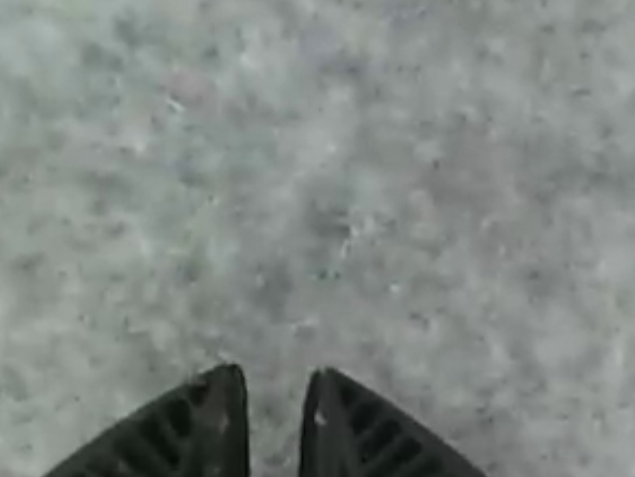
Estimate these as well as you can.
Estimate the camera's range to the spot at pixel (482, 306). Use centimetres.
13.4
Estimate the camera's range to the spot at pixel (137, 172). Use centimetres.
12.6
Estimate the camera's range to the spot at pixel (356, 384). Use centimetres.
12.1
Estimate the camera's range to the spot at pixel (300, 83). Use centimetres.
12.9
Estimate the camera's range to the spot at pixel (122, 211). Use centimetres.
12.6
